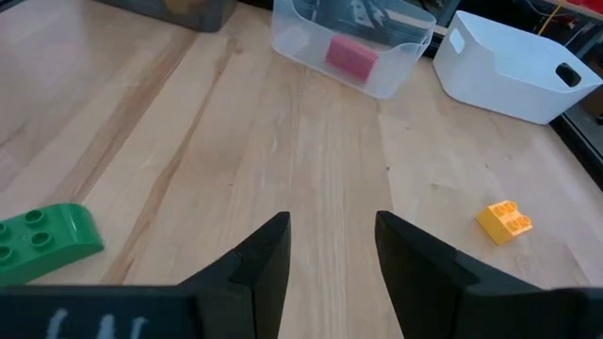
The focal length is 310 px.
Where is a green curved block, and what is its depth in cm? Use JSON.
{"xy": [49, 236], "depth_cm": 15.3}
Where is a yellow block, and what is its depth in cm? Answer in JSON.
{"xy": [501, 219], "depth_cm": 25.5}
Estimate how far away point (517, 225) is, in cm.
25.3
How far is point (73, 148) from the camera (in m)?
0.215
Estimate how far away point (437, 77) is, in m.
0.452
